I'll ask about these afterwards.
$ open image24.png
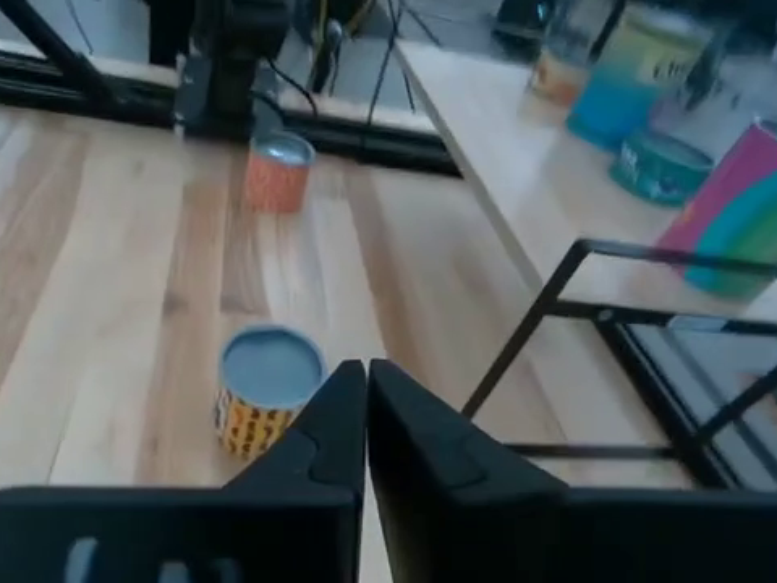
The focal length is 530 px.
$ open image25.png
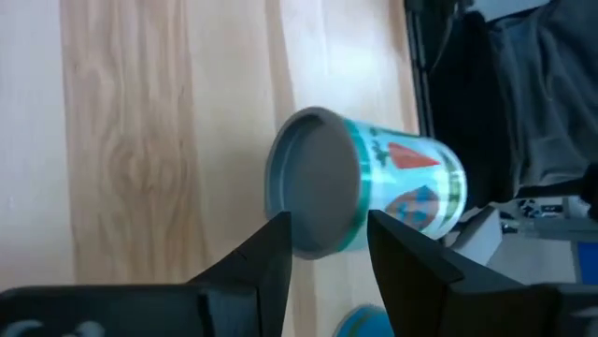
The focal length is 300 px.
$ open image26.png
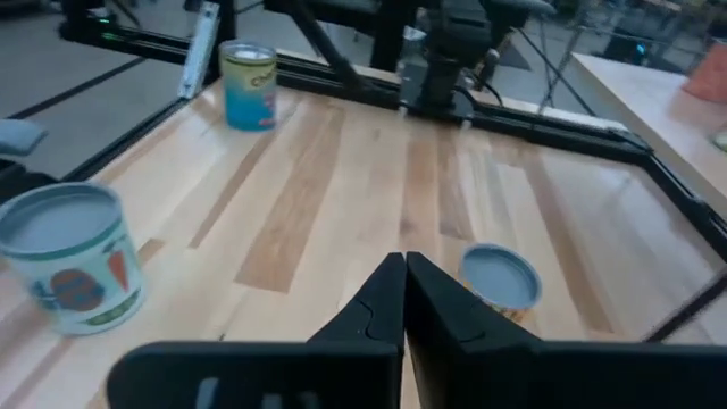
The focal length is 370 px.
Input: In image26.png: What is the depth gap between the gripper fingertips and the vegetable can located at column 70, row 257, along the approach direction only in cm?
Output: About 9.3 centimetres.
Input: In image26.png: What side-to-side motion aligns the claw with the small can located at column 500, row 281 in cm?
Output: My estimate is 9.1 centimetres right.
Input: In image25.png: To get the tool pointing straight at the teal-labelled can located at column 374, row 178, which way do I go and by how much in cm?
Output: You'd go 1.6 centimetres right and 1.6 centimetres up.
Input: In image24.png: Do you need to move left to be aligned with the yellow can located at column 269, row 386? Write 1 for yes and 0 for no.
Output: 1
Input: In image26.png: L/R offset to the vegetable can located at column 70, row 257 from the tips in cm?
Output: About 18.5 centimetres left, I think.
